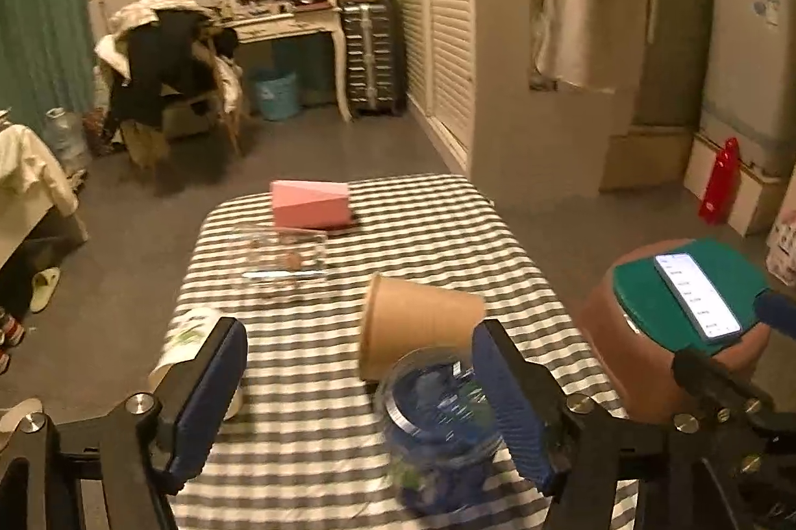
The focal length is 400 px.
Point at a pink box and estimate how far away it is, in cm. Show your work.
Position in the image: (312, 204)
Opposite edges: (271, 206), (350, 206)
Size in the image = 350 − 271 = 79 px
Physical size ≈ 9.7 cm
Depth = focal length × physical size ÷ size in the image = 400 × 9.7 ÷ 79 = 49.1 cm
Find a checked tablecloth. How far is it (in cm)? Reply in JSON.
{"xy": [309, 459], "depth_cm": 25.5}
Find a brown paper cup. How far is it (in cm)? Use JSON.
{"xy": [415, 321], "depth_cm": 27.2}
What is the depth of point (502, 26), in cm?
112.1
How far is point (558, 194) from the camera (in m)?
1.487
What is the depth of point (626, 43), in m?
1.126
